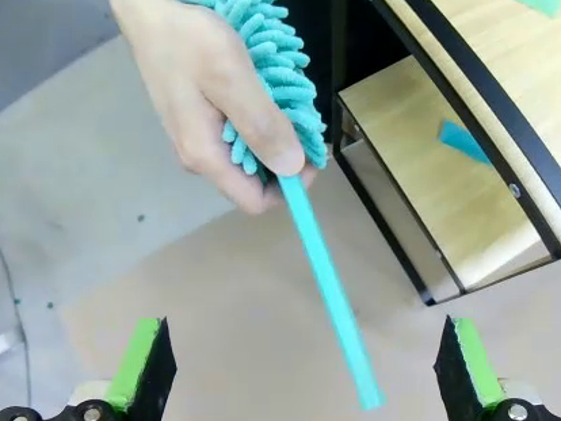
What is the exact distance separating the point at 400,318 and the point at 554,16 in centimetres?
37.2

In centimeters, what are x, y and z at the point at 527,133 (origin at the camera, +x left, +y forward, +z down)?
(-10.6, 19.1, -3.2)

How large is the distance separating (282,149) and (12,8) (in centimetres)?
227.0

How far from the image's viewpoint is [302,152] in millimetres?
228

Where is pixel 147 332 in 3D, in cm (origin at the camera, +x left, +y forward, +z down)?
(3.6, 12.7, 3.3)

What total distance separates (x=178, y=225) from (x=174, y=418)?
1.054 metres

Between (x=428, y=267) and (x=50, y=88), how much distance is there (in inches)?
67.17

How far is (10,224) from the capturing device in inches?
63.63

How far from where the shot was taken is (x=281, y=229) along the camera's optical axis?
0.560 meters

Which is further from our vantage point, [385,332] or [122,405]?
[385,332]

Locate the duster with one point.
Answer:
(244, 30)

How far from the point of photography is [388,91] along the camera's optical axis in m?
0.414

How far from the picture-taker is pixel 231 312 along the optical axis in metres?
0.541

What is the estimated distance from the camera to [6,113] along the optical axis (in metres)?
1.751

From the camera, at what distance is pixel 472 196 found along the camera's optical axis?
383 millimetres

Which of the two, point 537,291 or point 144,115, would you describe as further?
point 144,115

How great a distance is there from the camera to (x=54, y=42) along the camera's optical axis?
180.4 cm

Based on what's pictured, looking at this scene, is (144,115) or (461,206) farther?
(144,115)
